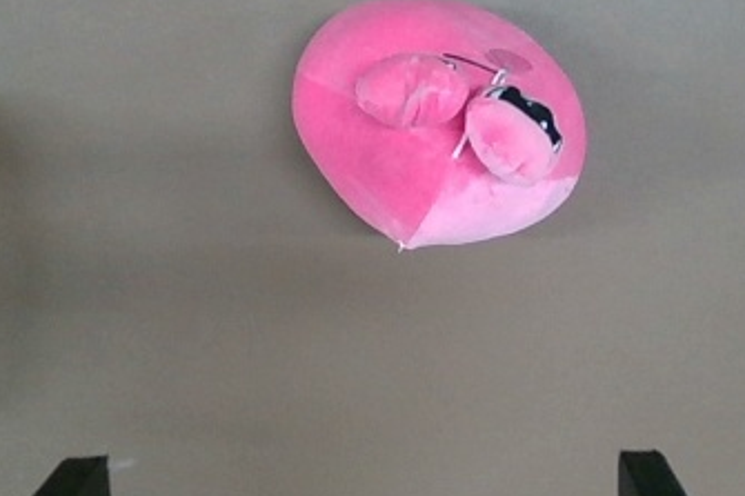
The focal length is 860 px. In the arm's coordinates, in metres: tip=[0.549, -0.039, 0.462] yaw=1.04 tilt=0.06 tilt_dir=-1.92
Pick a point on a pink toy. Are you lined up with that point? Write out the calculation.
Pink toy: pixel (441, 121)
Going straight down, the gripper lands at: (430, 191)
Error right in the picture ≈ 0.007 m
Error up in the picture ≈ 0.040 m
Picture right, in the arm's axes = (cos(yaw), sin(yaw)) = (cos(1.04), sin(1.04)) = (0.506, 0.862)
Picture up, in the arm's axes = (-sin(yaw), cos(yaw)) = (-0.862, 0.506)
Move = error right · picture right + error up · picture up = 0.007 · (0.506, 0.862) + 0.040 · (-0.862, 0.506) = (-0.031, 0.026) m
Goal = tip + move = (0.549, -0.039) + (-0.031, 0.026) = (0.518, -0.013) m
Distance to move = √((-0.031)² + 0.026²) = 0.040 m
Lined up (within 0.02 m)? 0.040 ≥ 0.02, so no
